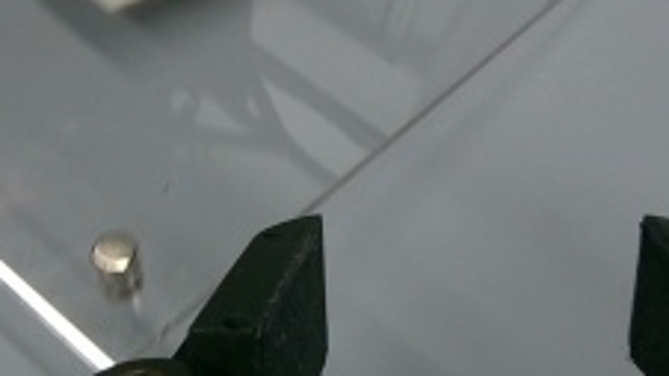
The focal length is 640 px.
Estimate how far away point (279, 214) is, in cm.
16.2
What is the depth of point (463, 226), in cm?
17.1
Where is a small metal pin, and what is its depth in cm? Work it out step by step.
Location: (113, 256)
Edge pixels: (116, 232), (116, 297)
Span in the image = 297 − 232 = 65 px
Actual span ≈ 1.5 cm
Distance from the camera = focal length × actual span / span in the image = 640 × 1.5 / 65 = 14.8 cm
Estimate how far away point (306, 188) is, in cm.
16.7
